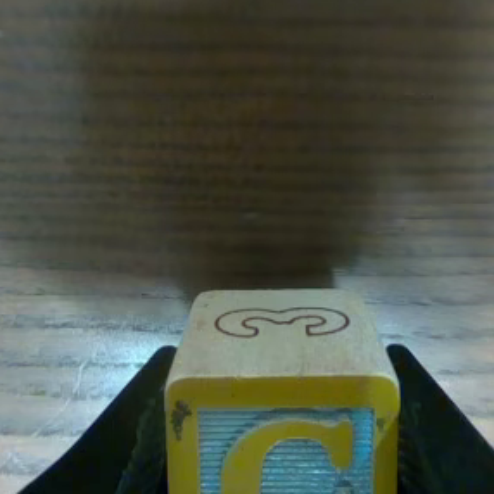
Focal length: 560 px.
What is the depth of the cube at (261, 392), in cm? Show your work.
Physical size ≈ 2.9 cm
Endpoints: (166, 392), (398, 392)
Size in pixels = 398 - 166 = 232 px
Depth = focal length * physical size / size in pixels = 560 * 2.9 / 232 = 7.0 cm
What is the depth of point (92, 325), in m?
0.114
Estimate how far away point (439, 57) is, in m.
0.108
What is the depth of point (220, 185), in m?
0.110
